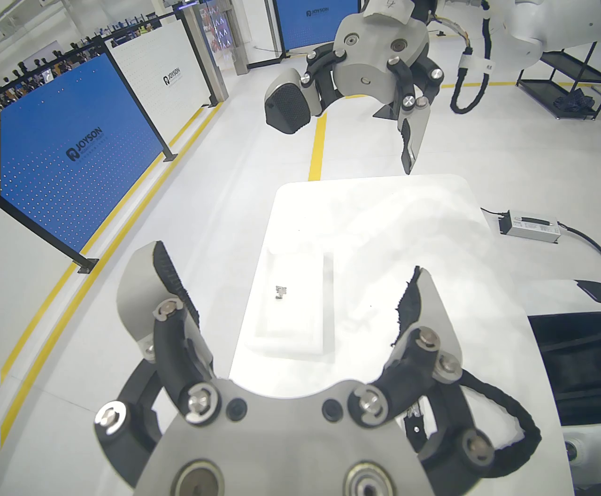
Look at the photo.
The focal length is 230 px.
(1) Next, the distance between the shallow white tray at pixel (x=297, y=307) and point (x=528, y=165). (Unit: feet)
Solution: 6.9 ft.
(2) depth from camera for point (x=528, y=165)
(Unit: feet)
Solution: 4.9 ft.
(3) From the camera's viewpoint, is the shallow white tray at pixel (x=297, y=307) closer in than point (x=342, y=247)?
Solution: Yes.
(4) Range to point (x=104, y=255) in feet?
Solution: 5.9 ft.
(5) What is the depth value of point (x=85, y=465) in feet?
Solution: 3.0 ft.
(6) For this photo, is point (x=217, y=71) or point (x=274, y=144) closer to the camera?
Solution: Point (x=274, y=144).
